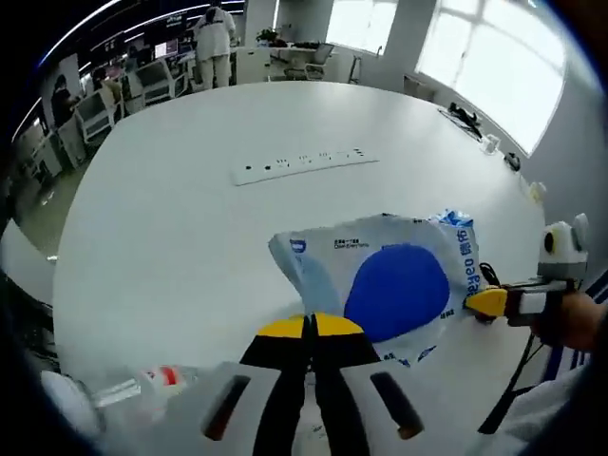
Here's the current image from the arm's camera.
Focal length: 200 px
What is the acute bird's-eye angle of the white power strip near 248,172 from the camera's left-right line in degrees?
20
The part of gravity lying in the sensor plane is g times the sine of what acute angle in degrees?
35
